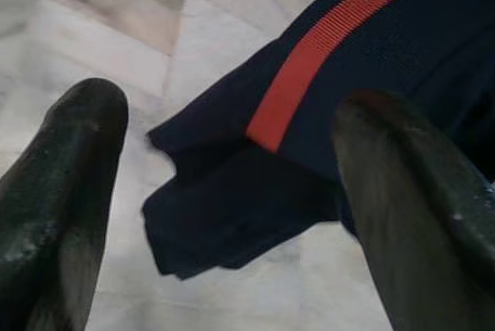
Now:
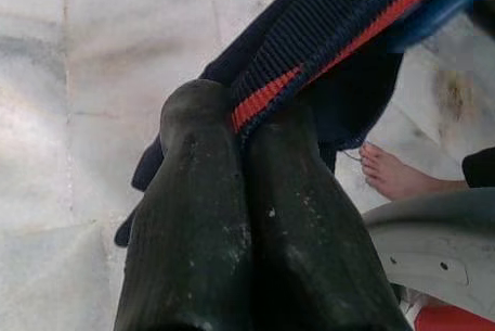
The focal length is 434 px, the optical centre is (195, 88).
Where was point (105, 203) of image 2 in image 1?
[156, 279]
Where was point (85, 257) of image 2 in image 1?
[124, 329]
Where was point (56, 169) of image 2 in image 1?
[120, 233]
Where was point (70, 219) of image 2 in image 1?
[120, 286]
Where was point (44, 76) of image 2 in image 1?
[132, 142]
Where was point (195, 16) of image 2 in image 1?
hidden
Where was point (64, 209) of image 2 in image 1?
[117, 274]
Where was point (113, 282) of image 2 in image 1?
out of view
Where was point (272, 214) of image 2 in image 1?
on the gripper
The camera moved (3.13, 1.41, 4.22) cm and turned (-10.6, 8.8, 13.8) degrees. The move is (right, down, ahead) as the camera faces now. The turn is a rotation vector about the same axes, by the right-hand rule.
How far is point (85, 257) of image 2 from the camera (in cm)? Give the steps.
In image 1: (124, 329)
Lens distortion: small
With the camera's turn undone = (124, 329) rotated by (10.6, -8.8, -13.8) degrees = (111, 255)
Parallax in x = 111 - 85 = 26 px
Pixels from centre = 111 - 195 = -84 px
Depth = (focal length * move right - pixels from centre * move ahead) / parallax = (434 * 3.13 - (-84) * 4.22) / 26 = (1358.42 - (-354.48)) / 26 = 1712.9 / 26 = 65.9 cm
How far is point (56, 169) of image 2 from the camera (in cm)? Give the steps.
In image 1: (120, 233)
Lens distortion: small
With the camera's turn undone = (120, 233) rotated by (10.6, -8.8, -13.8) degrees = (82, 173)
Parallax in x = 82 - 56 = 26 px
Pixels from centre = 82 - 195 = -113 px
Depth = (focal length * move right - pixels from centre * move ahead) / parallax = (434 * 3.13 - (-113) * 4.22) / 26 = (1358.42 - (-476.86)) / 26 = 1835.28 / 26 = 70.6 cm
